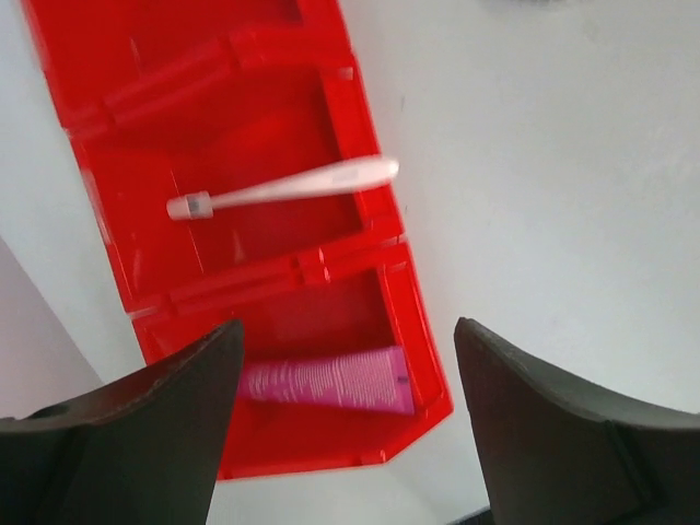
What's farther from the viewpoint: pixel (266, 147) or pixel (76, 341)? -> Pixel (76, 341)
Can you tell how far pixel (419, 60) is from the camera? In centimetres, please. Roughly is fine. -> 28 cm
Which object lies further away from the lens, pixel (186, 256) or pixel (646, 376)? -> Pixel (186, 256)
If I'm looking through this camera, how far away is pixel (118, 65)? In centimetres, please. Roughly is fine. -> 30 cm
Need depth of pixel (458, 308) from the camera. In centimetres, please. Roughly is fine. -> 30 cm
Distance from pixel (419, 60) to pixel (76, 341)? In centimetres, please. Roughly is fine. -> 38 cm
